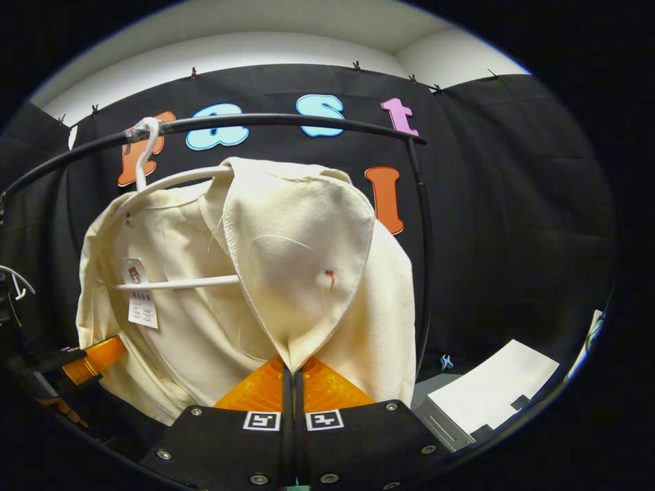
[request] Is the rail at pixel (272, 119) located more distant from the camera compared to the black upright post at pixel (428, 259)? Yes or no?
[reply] No.
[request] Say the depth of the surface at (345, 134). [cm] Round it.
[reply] 78 cm.
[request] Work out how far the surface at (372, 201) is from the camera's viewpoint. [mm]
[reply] 847 mm.
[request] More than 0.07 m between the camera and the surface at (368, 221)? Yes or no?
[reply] Yes.
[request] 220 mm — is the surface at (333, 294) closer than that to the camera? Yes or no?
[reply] Yes.
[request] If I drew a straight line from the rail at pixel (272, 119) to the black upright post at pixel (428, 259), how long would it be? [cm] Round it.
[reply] 39 cm.
